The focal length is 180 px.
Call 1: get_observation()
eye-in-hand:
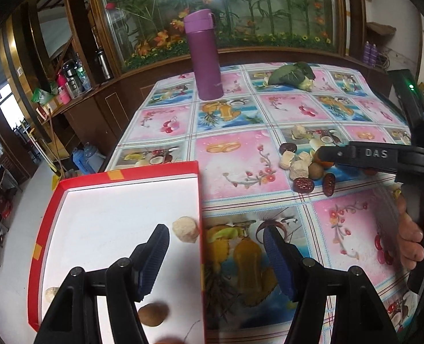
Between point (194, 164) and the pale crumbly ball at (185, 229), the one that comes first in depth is the pale crumbly ball at (185, 229).
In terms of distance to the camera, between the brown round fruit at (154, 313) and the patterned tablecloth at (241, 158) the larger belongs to the patterned tablecloth.
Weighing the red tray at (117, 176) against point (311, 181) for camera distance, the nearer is point (311, 181).
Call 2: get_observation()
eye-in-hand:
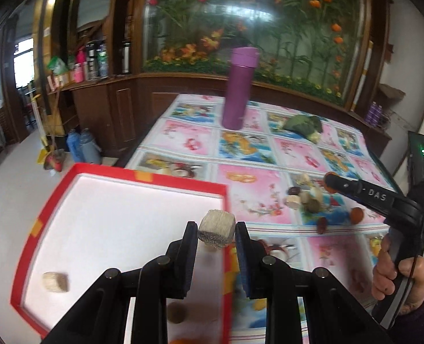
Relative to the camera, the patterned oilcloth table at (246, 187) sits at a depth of 30.1 cm.
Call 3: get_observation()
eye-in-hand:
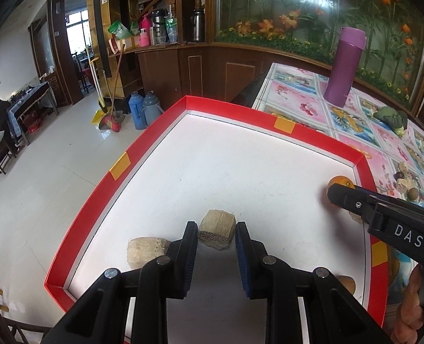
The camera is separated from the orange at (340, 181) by 13.7 cm.
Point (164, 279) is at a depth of 6.5 cm.
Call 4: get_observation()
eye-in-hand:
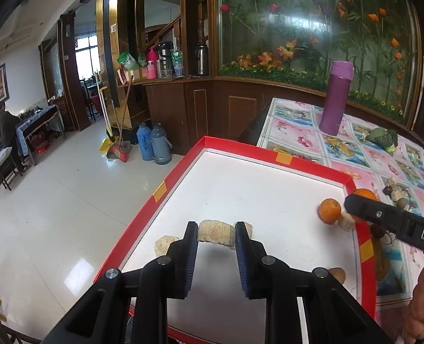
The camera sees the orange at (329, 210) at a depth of 17.9 cm.
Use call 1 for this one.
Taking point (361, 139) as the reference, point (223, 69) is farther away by 25.5 cm.
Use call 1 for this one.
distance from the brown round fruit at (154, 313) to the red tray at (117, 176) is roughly 18.8 cm
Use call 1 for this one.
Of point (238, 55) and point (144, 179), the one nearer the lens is point (144, 179).
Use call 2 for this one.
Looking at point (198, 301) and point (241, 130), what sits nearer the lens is point (198, 301).
